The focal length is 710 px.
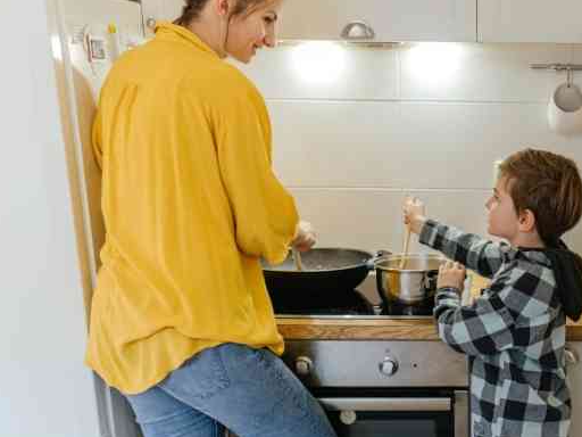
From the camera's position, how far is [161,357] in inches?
51.2

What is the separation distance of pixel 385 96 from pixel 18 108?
0.94 m

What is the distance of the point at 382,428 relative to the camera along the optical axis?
1.56 m

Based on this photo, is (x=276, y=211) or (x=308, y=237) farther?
(x=308, y=237)

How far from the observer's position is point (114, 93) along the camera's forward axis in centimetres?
127

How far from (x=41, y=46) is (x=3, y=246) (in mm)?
383

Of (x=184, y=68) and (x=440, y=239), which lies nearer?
(x=184, y=68)

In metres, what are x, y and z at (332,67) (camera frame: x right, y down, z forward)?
(0.11, -0.40, 1.92)

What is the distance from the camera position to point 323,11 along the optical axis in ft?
5.30

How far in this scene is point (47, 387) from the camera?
149 centimetres

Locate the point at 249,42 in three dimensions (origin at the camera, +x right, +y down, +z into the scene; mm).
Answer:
(-73, -319, 1317)

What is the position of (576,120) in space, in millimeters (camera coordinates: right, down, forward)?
(749, -259, 1801)

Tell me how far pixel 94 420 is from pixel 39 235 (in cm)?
40

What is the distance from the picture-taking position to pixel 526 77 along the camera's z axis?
184cm

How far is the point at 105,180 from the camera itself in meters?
1.31

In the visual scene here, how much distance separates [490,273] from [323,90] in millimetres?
724

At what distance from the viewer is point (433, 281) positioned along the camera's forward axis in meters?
1.56

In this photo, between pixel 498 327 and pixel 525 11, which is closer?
pixel 498 327

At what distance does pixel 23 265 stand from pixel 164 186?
0.39 meters

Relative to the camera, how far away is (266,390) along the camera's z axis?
132cm

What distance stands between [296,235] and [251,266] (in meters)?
0.15
